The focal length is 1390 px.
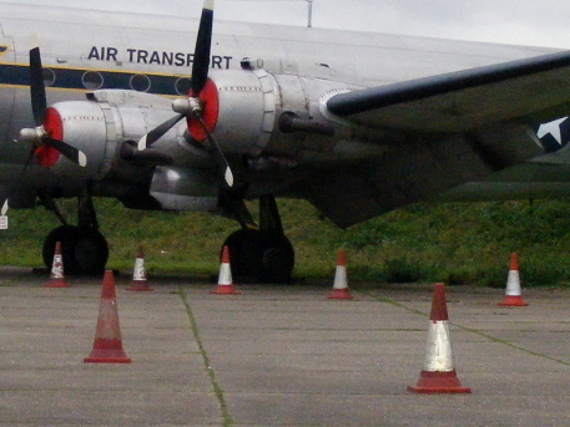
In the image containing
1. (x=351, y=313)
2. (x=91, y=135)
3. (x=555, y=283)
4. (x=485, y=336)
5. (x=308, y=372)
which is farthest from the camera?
(x=555, y=283)

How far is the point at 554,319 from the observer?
16.7m

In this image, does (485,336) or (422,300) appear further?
(422,300)

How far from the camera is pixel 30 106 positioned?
2125cm

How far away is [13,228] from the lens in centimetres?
3876

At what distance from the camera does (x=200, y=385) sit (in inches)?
406

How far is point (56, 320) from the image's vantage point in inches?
598

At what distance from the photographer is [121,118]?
20.7m

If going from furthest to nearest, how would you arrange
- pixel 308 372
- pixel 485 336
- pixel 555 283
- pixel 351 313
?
pixel 555 283
pixel 351 313
pixel 485 336
pixel 308 372

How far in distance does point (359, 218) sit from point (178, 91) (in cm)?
365

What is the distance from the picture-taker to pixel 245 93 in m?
19.7

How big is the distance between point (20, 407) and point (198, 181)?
1162cm

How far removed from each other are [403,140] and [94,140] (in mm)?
4723

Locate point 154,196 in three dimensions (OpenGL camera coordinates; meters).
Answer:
(-1.93, 0.26, -20.46)

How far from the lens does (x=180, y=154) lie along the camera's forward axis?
66.6 feet

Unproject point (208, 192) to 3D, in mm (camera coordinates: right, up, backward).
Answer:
(-1133, 319, -20687)

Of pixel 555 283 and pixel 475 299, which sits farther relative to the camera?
pixel 555 283

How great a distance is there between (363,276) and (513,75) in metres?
8.22

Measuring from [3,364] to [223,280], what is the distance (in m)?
8.73

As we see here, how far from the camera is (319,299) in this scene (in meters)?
19.5

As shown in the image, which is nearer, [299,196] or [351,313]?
[351,313]

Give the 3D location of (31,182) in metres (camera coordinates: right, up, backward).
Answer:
(-4.14, 0.51, -22.71)

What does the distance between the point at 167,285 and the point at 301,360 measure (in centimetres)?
1020
